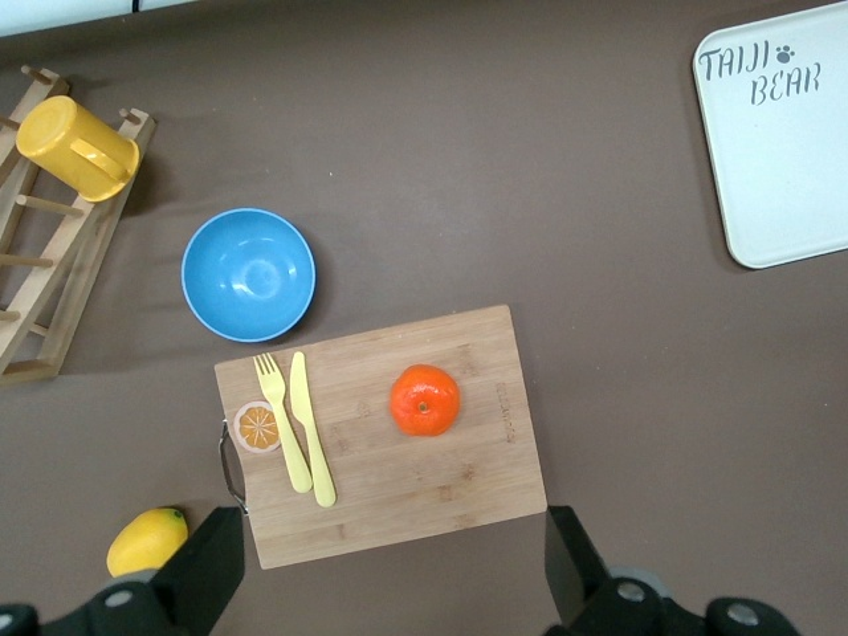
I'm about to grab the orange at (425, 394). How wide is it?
7.1 centimetres
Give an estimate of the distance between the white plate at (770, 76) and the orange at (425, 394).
52.0 centimetres
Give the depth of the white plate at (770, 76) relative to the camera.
56.8 centimetres
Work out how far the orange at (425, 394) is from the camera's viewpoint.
50.6 centimetres
